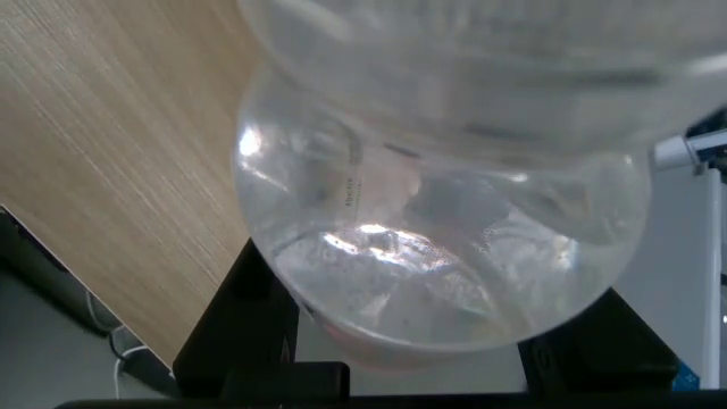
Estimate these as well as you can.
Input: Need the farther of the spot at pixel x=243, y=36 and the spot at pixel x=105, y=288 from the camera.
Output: the spot at pixel x=243, y=36
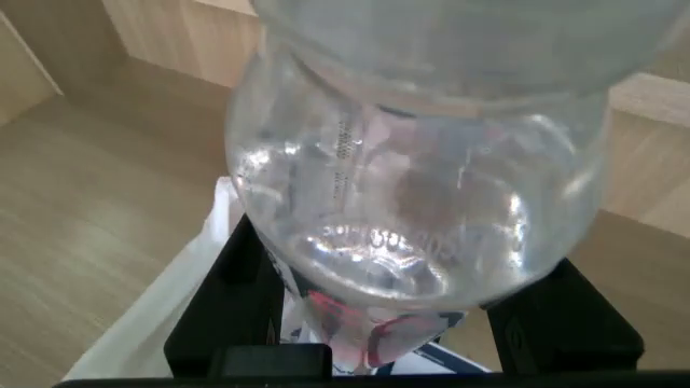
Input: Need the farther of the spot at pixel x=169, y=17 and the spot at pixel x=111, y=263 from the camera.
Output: the spot at pixel x=169, y=17
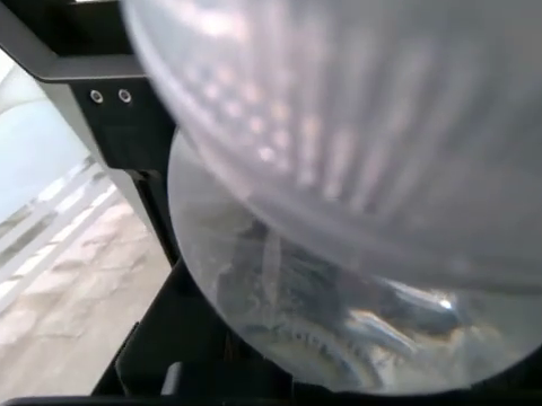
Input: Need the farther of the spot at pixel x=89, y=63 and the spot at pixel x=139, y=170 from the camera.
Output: the spot at pixel x=139, y=170
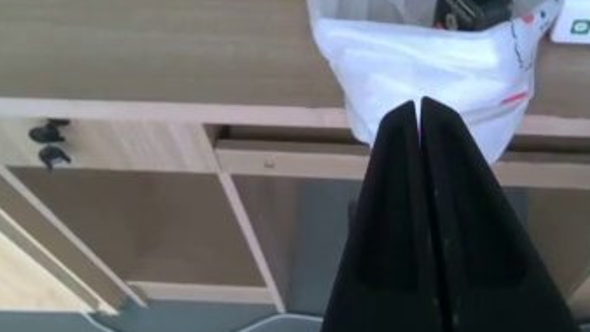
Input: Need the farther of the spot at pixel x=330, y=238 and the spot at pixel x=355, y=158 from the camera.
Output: the spot at pixel x=330, y=238
